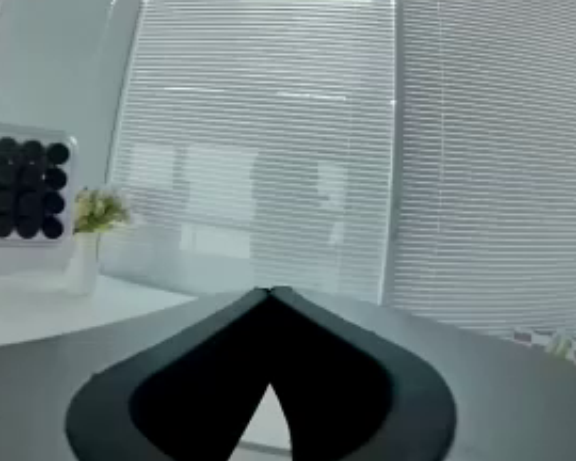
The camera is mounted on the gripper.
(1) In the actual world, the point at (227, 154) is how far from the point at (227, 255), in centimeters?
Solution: Approximately 34.6 centimeters
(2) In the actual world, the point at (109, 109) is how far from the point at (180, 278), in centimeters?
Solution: Approximately 70.0 centimeters
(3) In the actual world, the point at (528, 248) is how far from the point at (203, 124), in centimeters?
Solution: Approximately 122.4 centimeters
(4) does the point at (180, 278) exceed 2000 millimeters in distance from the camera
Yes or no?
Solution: No
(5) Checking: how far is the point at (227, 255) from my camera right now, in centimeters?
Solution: Approximately 113.3 centimeters
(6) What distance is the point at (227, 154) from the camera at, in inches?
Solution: Approximately 42.4 inches
